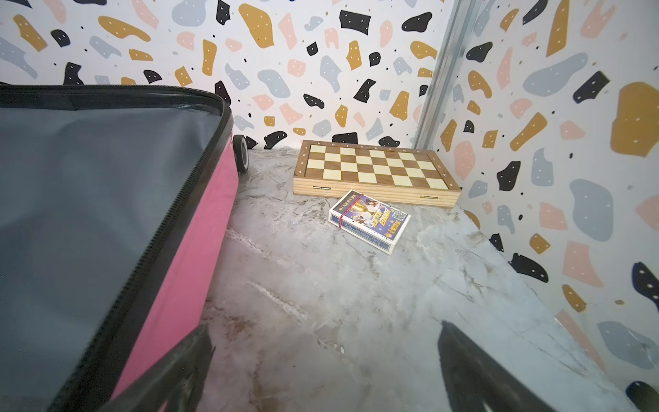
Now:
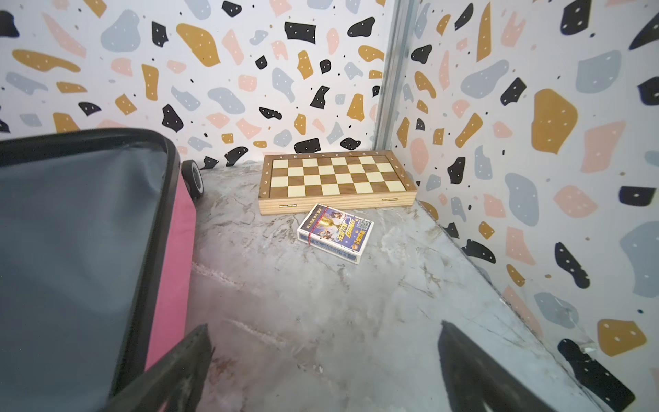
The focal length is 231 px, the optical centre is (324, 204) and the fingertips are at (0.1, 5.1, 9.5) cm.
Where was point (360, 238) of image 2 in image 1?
[395, 228]
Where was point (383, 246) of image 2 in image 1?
[419, 242]
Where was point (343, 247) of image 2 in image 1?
[376, 233]
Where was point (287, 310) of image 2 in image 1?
[312, 285]
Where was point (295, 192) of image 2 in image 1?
[331, 175]
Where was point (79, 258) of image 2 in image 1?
[129, 198]
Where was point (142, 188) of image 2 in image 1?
[194, 147]
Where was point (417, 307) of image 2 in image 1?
[454, 309]
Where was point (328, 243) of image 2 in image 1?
[361, 227]
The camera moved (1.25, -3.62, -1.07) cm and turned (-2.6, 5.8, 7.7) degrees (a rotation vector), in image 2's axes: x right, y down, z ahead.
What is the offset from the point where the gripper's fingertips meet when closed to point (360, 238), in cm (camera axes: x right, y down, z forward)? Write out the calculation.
In image 1: (395, 228)
Lens distortion: small
Corrected for the turn = (395, 228) rotated by (2.6, -5.8, -7.7) degrees = (372, 209)
Disparity in y = 209 - 238 = -29 px
Pixels from centre = 209 - 204 = 5 px
Depth = (focal length * move down - pixels from centre * move ahead) / disparity = (231 * (-3.62) - 5 * (-1.07)) / (-29) = (-836.22 - (-5.35)) / (-29) = -830.87 / (-29) = 28.7 cm
Right of the camera: about 4.5 cm
Down from the camera: about 4.0 cm
From the fingertips = (right, down, depth) - fingertips = (4.5, 4.0, 28.7) - (0.1, 5.1, 9.5) = (4.4, -1.1, 19.2) cm
Between the fingers? no
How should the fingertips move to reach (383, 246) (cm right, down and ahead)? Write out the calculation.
In image 1: (419, 242)
Lens distortion: small
Corrected for the turn = (419, 242) rotated by (2.6, -5.8, -7.7) degrees = (396, 219)
Disparity in y = 219 - 246 = -27 px
Pixels from centre = 219 - 204 = 15 px
Depth = (focal length * move down - pixels from centre * move ahead) / disparity = (231 * (-3.62) - 15 * (-1.07)) / (-27) = (-836.22 - (-16.05)) / (-27) = -820.17 / (-27) = 30.4 cm
Right of the camera: about 7.8 cm
Down from the camera: about 5.1 cm
From the fingertips = (right, down, depth) - fingertips = (7.8, 5.1, 30.4) - (0.1, 5.1, 9.5) = (7.7, 0.0, 20.9) cm
Between the fingers? no
